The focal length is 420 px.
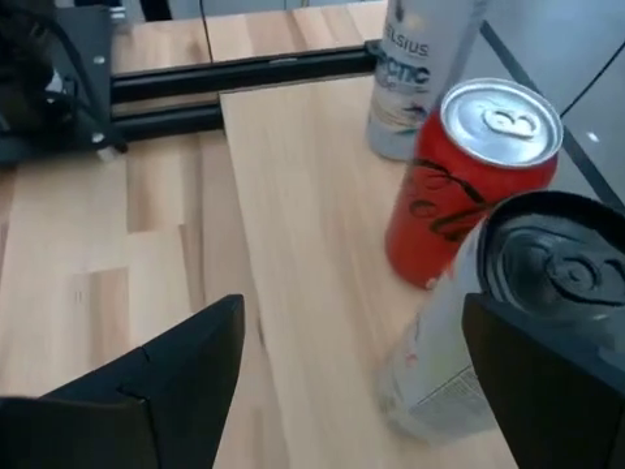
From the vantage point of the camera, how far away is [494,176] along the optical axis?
0.579ft

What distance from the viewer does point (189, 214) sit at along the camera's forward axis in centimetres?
35.5

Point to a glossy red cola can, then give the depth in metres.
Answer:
(468, 183), 0.183 metres

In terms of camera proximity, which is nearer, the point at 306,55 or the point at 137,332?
the point at 137,332

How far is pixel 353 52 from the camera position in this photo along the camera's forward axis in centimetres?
44.7

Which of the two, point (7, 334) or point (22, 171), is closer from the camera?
point (7, 334)

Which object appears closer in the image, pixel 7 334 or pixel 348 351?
pixel 348 351

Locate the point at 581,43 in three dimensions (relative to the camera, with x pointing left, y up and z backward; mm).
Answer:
(-1252, 888, -1927)

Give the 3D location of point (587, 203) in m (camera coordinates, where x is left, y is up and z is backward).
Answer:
(-0.081, 0.009, -0.122)

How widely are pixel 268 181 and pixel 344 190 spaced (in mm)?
57

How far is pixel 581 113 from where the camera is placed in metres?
1.67

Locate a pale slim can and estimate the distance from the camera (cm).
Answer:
(419, 65), 25.4 cm

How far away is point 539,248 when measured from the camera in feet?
0.39

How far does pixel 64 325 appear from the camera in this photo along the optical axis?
11.88 inches

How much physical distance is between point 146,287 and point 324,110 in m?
0.20

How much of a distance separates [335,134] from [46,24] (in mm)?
237

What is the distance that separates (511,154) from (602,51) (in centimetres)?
227.7

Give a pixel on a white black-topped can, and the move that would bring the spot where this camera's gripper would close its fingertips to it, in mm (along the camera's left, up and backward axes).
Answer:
(443,355), offset (-35, -24, -42)

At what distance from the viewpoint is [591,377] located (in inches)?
2.46

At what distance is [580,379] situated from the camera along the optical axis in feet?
0.21
